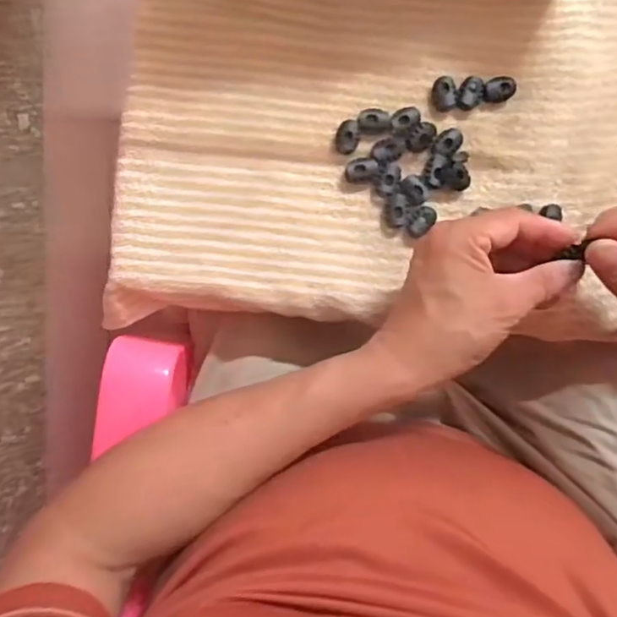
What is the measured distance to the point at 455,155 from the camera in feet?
1.415

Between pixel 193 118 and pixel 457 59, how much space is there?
19.5 centimetres

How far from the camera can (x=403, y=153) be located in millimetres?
430

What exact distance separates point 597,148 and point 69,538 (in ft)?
1.412

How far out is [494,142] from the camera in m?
0.442

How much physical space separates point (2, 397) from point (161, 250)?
62.1 centimetres

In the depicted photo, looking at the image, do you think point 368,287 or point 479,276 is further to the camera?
point 368,287

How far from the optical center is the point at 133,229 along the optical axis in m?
0.411

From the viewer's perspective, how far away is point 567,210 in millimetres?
440

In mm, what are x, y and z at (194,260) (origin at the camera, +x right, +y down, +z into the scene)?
(-79, -33, 413)

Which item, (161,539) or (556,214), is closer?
(161,539)

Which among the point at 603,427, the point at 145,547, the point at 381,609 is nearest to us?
the point at 381,609

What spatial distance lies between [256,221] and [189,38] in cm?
13.6

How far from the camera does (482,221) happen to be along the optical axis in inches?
13.96

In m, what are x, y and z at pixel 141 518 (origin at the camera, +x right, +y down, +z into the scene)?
(-0.096, 0.120, 0.335)

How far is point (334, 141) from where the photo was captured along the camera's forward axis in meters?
0.429

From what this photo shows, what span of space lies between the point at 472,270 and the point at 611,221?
0.085 meters

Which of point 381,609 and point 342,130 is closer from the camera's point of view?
point 381,609

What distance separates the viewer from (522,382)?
0.505m

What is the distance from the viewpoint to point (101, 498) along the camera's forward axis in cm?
33.3

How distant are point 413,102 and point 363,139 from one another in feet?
0.151

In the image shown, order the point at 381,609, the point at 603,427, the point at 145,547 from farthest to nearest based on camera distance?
the point at 603,427 → the point at 145,547 → the point at 381,609

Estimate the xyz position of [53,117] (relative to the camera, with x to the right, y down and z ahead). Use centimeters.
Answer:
(-38.5, -28.7, 90.1)
